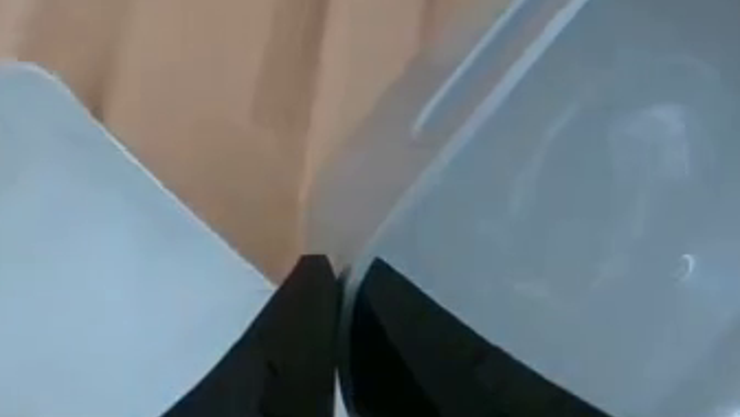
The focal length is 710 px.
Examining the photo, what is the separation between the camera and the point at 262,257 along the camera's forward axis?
0.304 meters

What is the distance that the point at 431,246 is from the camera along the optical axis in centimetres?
16.5

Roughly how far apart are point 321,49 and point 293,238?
0.086m

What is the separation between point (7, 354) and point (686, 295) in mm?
253

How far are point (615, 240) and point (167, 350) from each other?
0.192m

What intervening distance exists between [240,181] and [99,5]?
10.6 cm

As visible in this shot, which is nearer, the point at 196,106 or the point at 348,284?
the point at 348,284

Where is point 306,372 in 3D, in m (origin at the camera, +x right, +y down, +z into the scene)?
(-0.006, 0.016, 0.069)

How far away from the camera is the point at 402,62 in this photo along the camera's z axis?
0.321m

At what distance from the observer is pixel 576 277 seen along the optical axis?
178 mm

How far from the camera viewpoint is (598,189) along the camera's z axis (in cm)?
17.5

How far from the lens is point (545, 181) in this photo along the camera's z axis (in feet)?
0.560

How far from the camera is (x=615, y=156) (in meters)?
0.174

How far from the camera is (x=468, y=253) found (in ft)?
0.552

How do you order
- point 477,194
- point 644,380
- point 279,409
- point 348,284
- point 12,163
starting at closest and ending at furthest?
point 279,409 → point 348,284 → point 477,194 → point 644,380 → point 12,163

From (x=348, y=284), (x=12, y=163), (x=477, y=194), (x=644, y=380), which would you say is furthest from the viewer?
(x=12, y=163)

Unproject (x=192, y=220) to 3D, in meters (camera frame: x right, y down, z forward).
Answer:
(-0.078, 0.005, 0.301)

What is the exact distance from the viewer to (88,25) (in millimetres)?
306

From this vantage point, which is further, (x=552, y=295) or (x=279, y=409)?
(x=552, y=295)

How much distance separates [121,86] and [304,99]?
8.3 cm

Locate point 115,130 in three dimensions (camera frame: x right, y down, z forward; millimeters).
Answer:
(-114, -35, 303)

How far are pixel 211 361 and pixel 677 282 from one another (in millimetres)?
186

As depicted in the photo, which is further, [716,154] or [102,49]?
[102,49]
